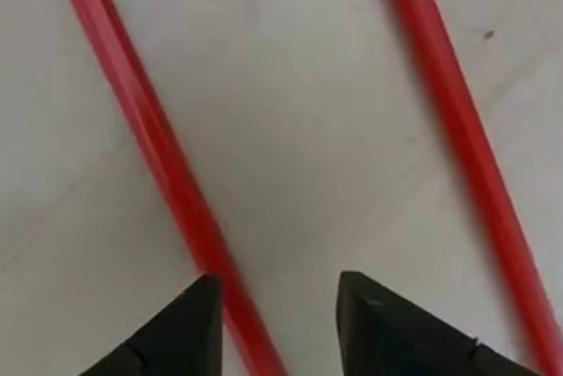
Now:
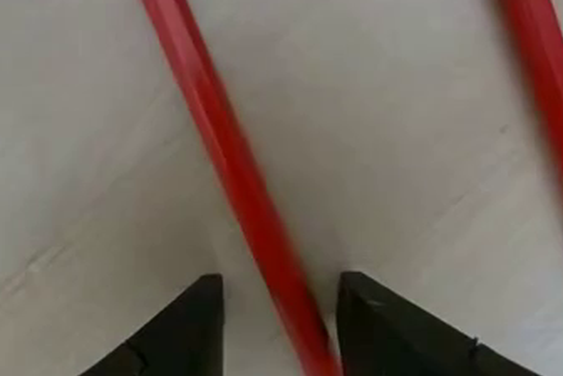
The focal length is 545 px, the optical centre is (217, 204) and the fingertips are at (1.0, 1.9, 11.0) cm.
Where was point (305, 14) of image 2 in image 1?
[233, 41]
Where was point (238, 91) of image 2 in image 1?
[176, 111]
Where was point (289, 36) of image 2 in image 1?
[221, 60]
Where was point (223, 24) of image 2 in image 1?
[159, 50]
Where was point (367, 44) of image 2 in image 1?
[289, 67]
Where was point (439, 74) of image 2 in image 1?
[354, 93]
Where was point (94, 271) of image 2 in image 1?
[45, 281]
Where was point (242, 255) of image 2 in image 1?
[183, 262]
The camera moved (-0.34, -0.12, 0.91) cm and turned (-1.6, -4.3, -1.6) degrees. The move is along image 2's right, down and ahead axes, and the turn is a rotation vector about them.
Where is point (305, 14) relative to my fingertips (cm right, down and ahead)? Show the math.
Match in image 1: (233, 41)
Lens distortion: small
Without the rotation = (233, 41) rotated by (1.6, 4.3, 1.6) degrees = (279, 24)
Shift in x = 279 - 305 = -26 px
Pixels from centre = 279 - 217 = 62 px
Depth = (focal length * move right - pixels from centre * move ahead) / shift = (545 * (-0.34) - 62 * 0.91) / (-26) = (-185.3 - 56.42) / (-26) = -241.72 / (-26) = 9.3 cm
Right of the camera = (x - centre x) * depth / focal length = (305 - 217) * 9.3 / 545 = 1.5 cm
Down from the camera = (y - centre y) * depth / focal length = (14 - 204) * 9.3 / 545 = -3.2 cm
Offset = (right, down, depth) - fingertips = (1.5, -3.2, 9.3) - (1.0, 1.9, 11.0) = (0.5, -5.1, -1.7) cm
If I closed now, would that point be between the fingertips? no
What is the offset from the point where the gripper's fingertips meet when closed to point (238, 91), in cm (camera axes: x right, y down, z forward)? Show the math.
Match in image 1: (176, 111)
Lens distortion: small
Without the rotation = (176, 111) rotated by (1.6, 4.3, 1.6) degrees = (220, 95)
Shift in x = 220 - 238 = -18 px
Pixels from centre = 220 - 217 = 3 px
Depth = (focal length * move right - pixels from centre * move ahead) / shift = (545 * (-0.34) - 3 * 0.91) / (-18) = (-185.3 - 2.73) / (-18) = -188.03 / (-18) = 10.4 cm
Right of the camera = (x - centre x) * depth / focal length = (238 - 217) * 10.4 / 545 = 0.4 cm
Down from the camera = (y - centre y) * depth / focal length = (91 - 204) * 10.4 / 545 = -2.2 cm
Offset = (right, down, depth) - fingertips = (0.4, -2.2, 10.4) - (1.0, 1.9, 11.0) = (-0.6, -4.1, -0.6) cm
If I closed now, would that point be between the fingertips? no
